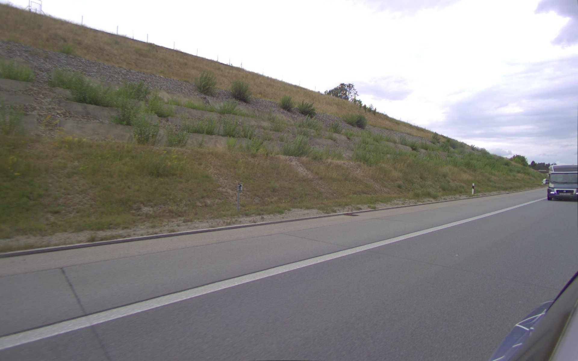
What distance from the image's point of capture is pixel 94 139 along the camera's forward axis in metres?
13.8

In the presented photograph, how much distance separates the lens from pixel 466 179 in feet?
111

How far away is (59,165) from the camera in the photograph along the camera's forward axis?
32.3ft

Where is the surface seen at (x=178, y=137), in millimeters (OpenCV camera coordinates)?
(-5714, -2052, 16097)

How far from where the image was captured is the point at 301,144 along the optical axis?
24062mm

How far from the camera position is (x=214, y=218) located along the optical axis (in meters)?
9.69

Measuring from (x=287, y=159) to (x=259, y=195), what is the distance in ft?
18.8

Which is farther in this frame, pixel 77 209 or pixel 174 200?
pixel 174 200

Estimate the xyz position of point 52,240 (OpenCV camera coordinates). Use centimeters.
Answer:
(-510, 135, 655)

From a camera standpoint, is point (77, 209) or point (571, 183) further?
point (571, 183)

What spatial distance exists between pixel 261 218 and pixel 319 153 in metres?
11.6

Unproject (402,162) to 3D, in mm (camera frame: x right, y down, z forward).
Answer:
(11382, -1334, 28928)

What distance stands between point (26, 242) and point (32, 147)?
5.85 meters

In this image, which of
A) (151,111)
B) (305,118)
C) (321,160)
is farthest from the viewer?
(305,118)

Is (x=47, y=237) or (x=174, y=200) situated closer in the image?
(x=47, y=237)

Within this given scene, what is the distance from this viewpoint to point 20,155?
9611 millimetres

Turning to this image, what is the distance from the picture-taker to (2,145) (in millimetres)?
9800

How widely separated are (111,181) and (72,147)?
2677 millimetres

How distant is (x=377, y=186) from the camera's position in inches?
794

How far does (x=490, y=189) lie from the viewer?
3209 centimetres

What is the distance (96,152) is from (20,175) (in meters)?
2.73

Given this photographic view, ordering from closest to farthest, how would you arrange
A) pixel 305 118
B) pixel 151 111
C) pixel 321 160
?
pixel 151 111 → pixel 321 160 → pixel 305 118

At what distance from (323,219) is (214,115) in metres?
16.3
